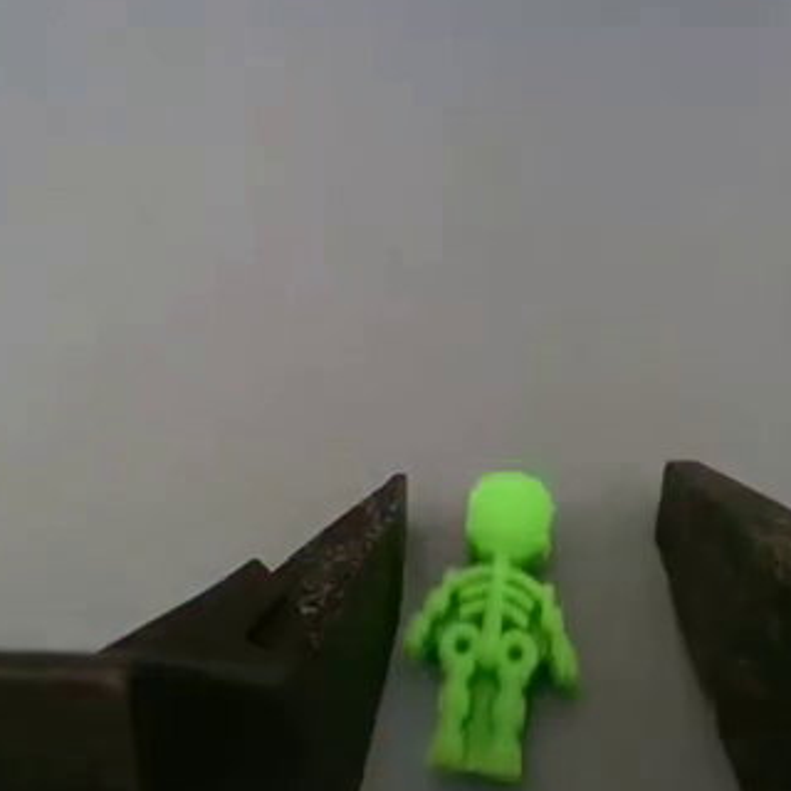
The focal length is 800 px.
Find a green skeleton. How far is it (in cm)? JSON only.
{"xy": [488, 624], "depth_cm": 8.9}
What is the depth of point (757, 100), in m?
0.146
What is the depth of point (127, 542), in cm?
10.6
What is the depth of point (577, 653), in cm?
9.6
